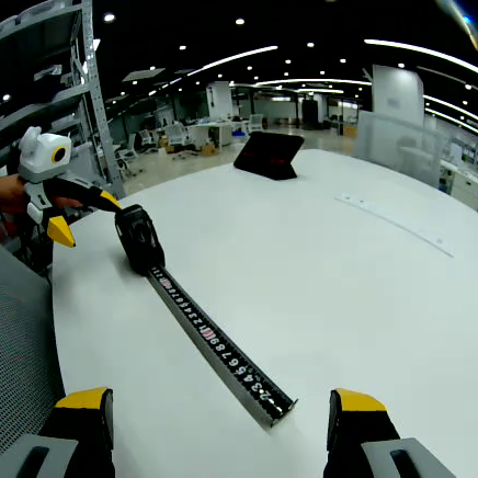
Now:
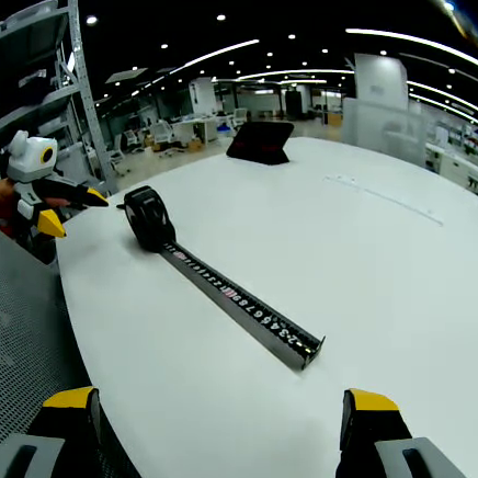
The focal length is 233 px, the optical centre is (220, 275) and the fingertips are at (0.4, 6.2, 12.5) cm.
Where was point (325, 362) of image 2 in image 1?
[295, 422]
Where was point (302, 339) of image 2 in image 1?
[275, 396]
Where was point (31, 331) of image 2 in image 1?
[18, 349]
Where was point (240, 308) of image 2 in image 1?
[216, 354]
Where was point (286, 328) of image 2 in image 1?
[260, 382]
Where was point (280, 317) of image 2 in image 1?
[255, 369]
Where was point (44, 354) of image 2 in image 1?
[28, 373]
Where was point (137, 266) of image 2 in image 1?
[124, 288]
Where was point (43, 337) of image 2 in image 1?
[28, 355]
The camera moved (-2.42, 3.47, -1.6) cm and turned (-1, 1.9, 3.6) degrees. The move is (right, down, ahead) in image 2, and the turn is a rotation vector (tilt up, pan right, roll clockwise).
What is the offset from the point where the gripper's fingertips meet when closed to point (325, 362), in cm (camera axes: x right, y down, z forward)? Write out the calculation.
Match in image 1: (295, 422)
Lens distortion: too large to triangulate
Depth ≈ 16.4 cm
Right of the camera ≈ 8.3 cm
Down from the camera ≈ 6.9 cm
From the fingertips = (right, down, depth) − fingertips = (8.3, 6.9, 16.4) − (0.4, 6.2, 12.5) = (7.9, 0.7, 3.9) cm
Would closing now pinch that exact spot? no
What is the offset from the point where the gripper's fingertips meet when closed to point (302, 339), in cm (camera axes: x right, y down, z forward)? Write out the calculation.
Match in image 1: (275, 396)
Lens distortion: too large to triangulate
Depth ≈ 17.3 cm
Right of the camera ≈ 6.6 cm
Down from the camera ≈ 5.1 cm
From the fingertips = (right, down, depth) − fingertips = (6.6, 5.1, 17.3) − (0.4, 6.2, 12.5) = (6.2, -1.1, 4.8) cm
Would closing now pinch that exact spot? no
